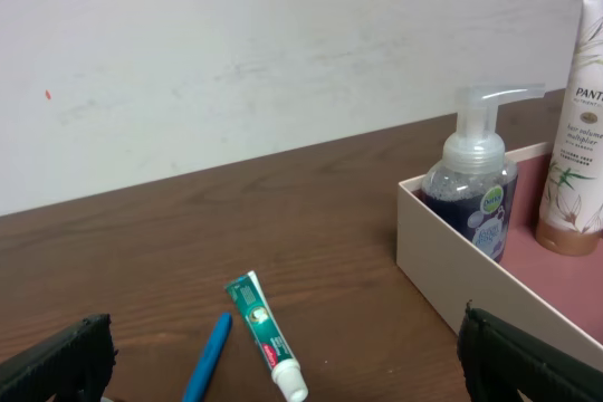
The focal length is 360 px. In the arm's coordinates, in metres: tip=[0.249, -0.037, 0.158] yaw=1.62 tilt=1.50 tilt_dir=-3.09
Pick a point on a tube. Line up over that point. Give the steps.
Tube: pixel (245, 290)
Going straight down, the gripper lands: below the picture
Gap right in the picture ~ -0.051 m
Gap up in the picture ~ 0.183 m
Picture right, in the arm's axes = (cos(yaw), sin(yaw)) = (cos(1.62), sin(1.62)) = (-0.049, 0.999)
Picture up, in the arm's axes = (-sin(yaw), cos(yaw)) = (-0.999, -0.049)
Move = gap right * picture right + gap up * picture up = -0.051 * (-0.049, 0.999) + 0.183 * (-0.999, -0.049) = (-0.180, -0.060) m
New position = tip + move = (0.249, -0.037) + (-0.180, -0.060) = (0.069, -0.097) m
Length of the move = sqrt((-0.180)**2 + (-0.060)**2) = 0.190 m
Lined up to begin with (within 0.02 m)? 0.190 >= 0.02, so no
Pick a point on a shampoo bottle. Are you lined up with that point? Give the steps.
Shampoo bottle: pixel (470, 180)
Going straight down, the gripper lands: below the picture
Gap right in the picture ~ 0.135 m
Gap up in the picture ~ 0.173 m
Picture right, in the arm's axes = (cos(yaw), sin(yaw)) = (cos(1.62), sin(1.62)) = (-0.049, 0.999)
Picture up, in the arm's axes = (-sin(yaw), cos(yaw)) = (-0.999, -0.049)
Move = gap right * picture right + gap up * picture up = 0.135 * (-0.049, 0.999) + 0.173 * (-0.999, -0.049) = (-0.179, 0.126) m
New position = tip + move = (0.249, -0.037) + (-0.179, 0.126) = (0.070, 0.089) m
Length of the move = sqrt((-0.179)**2 + 0.126**2) = 0.219 m
Lined up (within 0.02 m)? 0.219 >= 0.02, so no
